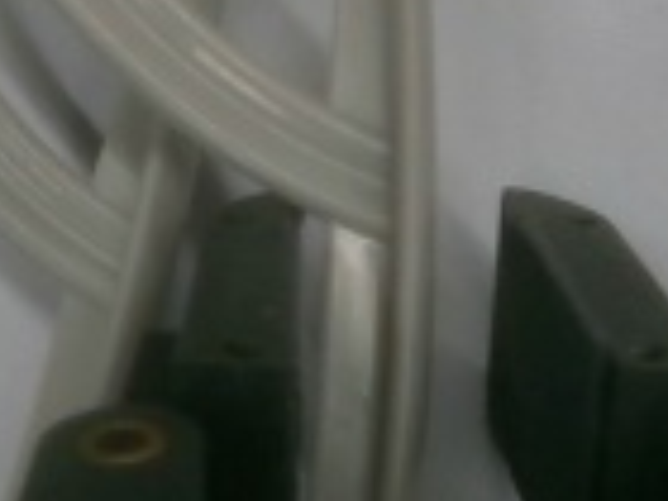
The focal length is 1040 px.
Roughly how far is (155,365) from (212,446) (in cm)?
1.7

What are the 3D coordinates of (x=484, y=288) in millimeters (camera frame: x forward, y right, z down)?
(112, 16, 4)

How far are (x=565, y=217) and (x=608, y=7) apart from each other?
1.73 inches

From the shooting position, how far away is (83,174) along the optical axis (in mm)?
113

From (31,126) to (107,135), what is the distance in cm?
1.1

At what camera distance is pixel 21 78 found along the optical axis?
0.384 feet

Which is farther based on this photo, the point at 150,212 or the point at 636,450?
the point at 150,212

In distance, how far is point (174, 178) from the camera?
10.8 centimetres

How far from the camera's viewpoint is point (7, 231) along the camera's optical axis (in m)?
0.109

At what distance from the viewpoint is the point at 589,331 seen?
0.237 feet

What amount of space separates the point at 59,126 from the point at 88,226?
1.4cm

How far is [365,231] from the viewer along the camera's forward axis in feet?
0.278

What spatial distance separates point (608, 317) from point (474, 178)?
0.044 meters

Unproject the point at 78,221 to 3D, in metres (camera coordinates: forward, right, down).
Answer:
(0.111, -0.027, -0.003)

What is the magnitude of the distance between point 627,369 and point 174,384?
30 millimetres

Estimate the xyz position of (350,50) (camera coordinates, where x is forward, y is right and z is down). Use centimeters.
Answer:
(8.8, 0.1, -1.7)

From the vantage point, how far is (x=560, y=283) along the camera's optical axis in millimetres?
77

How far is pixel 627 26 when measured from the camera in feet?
0.393

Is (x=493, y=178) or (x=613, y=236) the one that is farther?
(x=493, y=178)

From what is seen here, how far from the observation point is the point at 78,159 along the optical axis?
115 millimetres

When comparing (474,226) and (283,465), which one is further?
(474,226)
